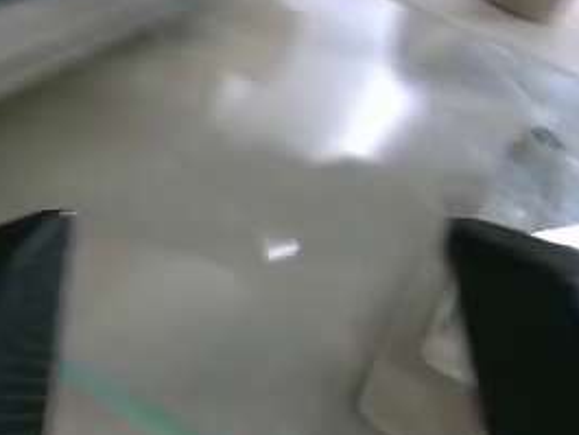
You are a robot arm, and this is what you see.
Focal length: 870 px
lens-to-surface at (1, 311) distance:
73 mm
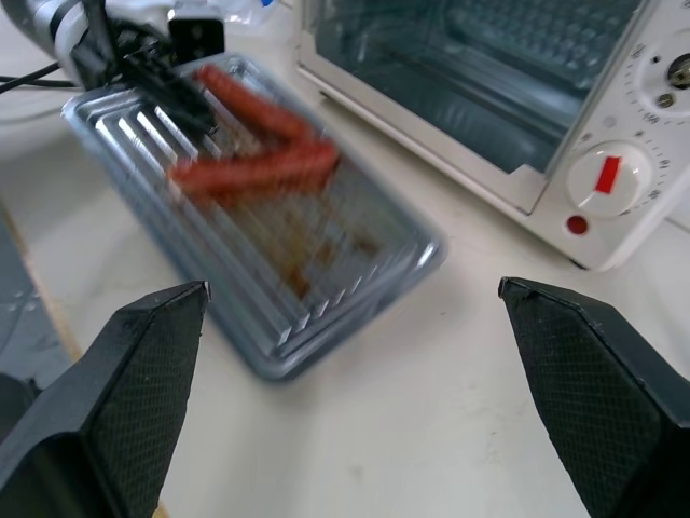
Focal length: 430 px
lens-to-surface at (642, 209) distance:
242 mm
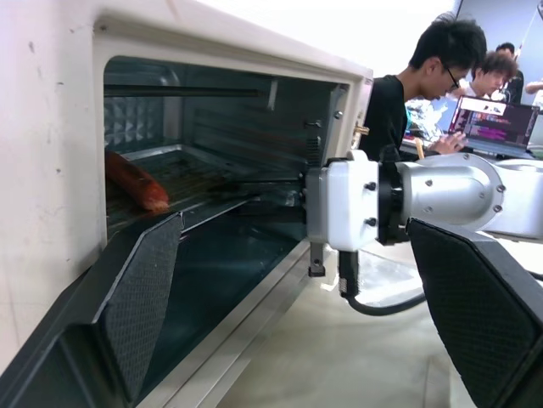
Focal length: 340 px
lens-to-surface at (9, 201) distance:
86 mm
